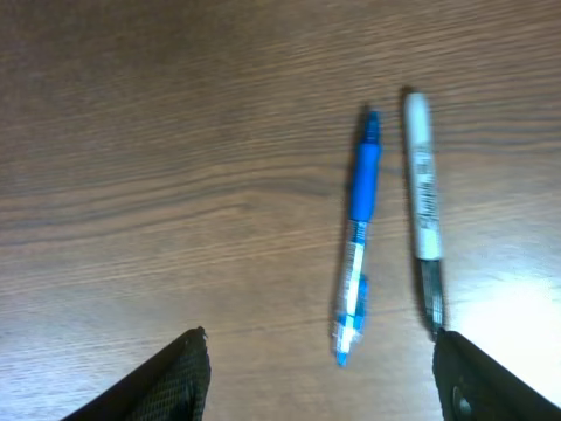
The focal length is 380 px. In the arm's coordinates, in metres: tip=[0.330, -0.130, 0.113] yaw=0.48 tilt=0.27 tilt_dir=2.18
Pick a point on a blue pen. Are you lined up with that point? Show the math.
Blue pen: pixel (354, 287)
Spot straight below the gripper: (332, 235)
Error right in the picture ~ 0.013 m
Error up in the picture ~ -0.029 m
Picture right, in the arm's axes = (cos(yaw), sin(yaw)) = (cos(0.48), sin(0.48)) = (0.887, 0.462)
Picture up, in the arm's axes = (-sin(yaw), cos(yaw)) = (-0.462, 0.887)
Move = error right * picture right + error up * picture up = 0.013 * (0.887, 0.462) + (-0.029) * (-0.462, 0.887) = (0.025, -0.020) m
Goal = tip + move = (0.330, -0.130) + (0.025, -0.020) = (0.355, -0.150) m
Distance to move = sqrt(0.025**2 + (-0.020)**2) = 0.032 m
Lined up (within 0.02 m)? 0.032 >= 0.02, so no
